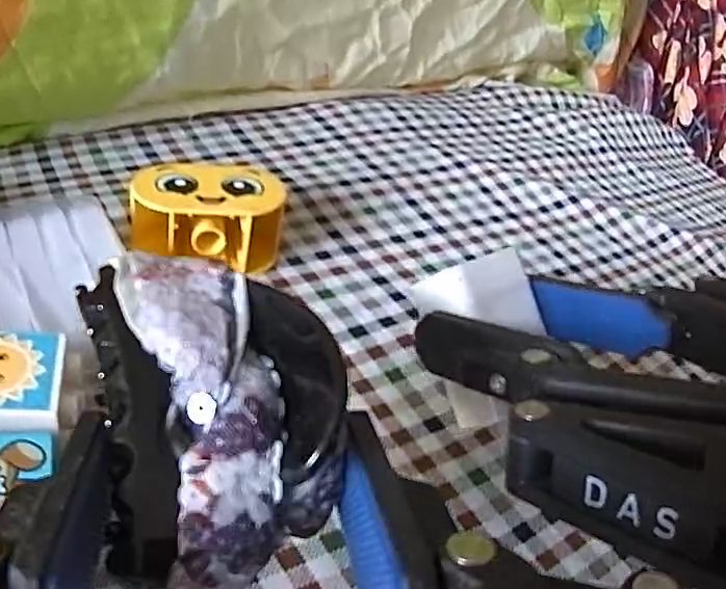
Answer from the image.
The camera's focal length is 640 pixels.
- Would you say the spot at 87,371 sits under 9 centimetres away from the camera? True or false?
- False.
- So how much further back is the spot at 16,415 than the spot at 686,527, then?
- 5.0 centimetres.
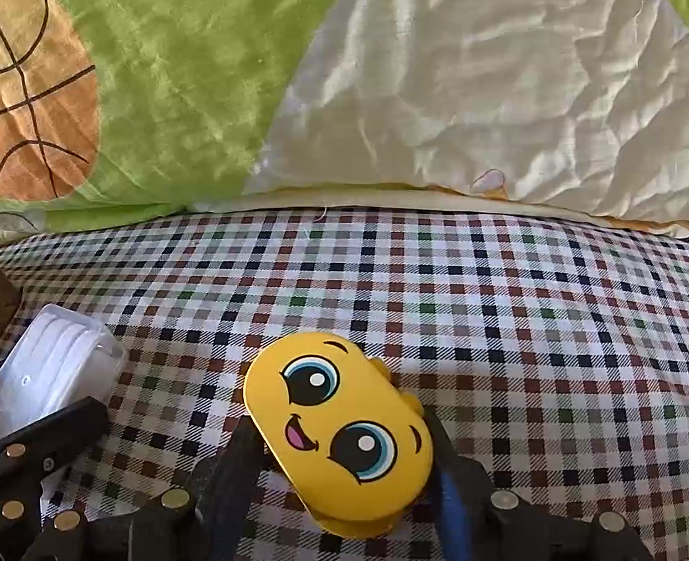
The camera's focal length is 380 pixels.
- Would you say the spot at 277,491 sits under 24 centimetres away from the camera? True or false?
- True.
